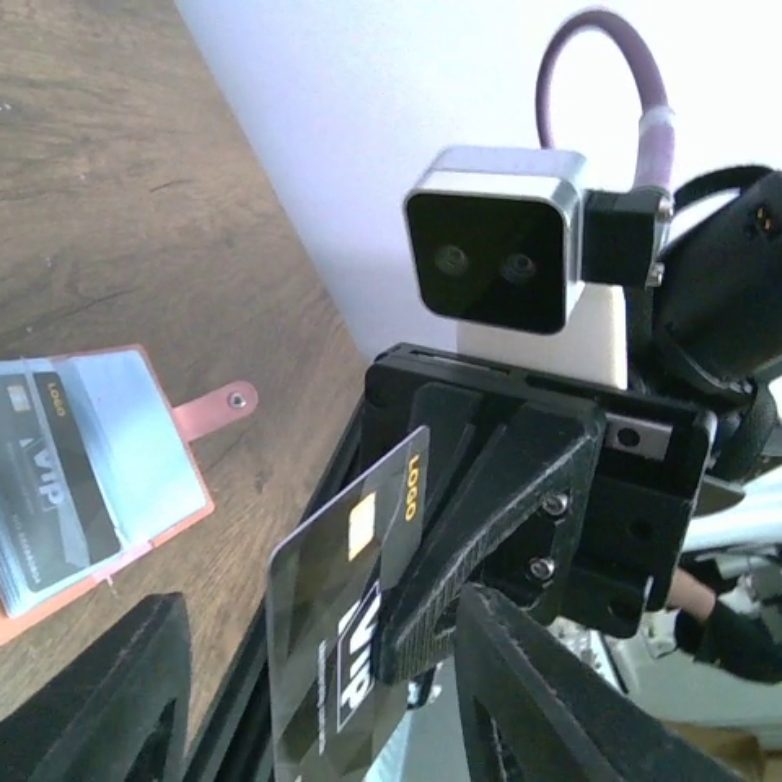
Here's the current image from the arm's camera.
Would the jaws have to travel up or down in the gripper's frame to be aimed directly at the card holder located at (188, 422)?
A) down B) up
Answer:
A)
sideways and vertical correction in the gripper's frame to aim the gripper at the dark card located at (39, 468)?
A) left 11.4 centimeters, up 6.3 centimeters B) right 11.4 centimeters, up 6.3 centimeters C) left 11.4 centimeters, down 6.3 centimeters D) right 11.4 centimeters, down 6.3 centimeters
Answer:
C)
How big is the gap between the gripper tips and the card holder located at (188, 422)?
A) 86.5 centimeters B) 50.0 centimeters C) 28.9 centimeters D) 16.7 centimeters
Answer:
C)
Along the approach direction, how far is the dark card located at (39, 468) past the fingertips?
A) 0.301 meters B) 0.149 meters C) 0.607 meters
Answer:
B)
